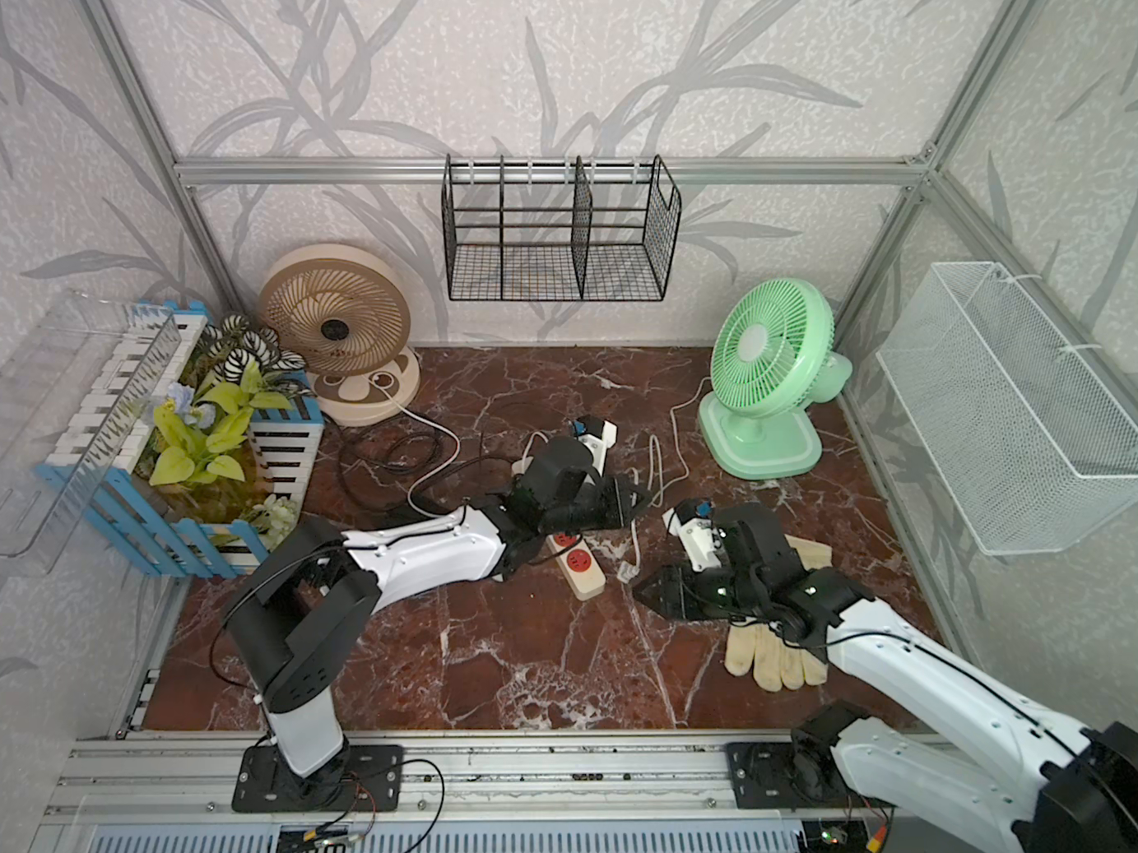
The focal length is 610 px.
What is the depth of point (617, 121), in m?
0.929
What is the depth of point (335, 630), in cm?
45.5
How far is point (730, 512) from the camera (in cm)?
69.5
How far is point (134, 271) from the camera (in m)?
0.907
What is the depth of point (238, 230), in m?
1.061
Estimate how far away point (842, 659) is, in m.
0.564
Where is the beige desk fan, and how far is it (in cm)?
(341, 313), 93.8 cm
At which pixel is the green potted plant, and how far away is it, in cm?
(213, 467), 75.1 cm
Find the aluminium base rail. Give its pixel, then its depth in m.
(517, 808), 0.737 m
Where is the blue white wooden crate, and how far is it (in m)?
(182, 453), 0.756 m
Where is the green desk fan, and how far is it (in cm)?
(777, 355), 85.7 cm
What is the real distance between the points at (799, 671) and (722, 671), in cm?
10.0
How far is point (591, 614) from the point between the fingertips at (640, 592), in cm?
10.5
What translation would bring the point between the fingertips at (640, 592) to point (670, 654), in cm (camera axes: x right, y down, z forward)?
4.9, 9.8, 3.5
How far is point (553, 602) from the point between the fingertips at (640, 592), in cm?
14.7
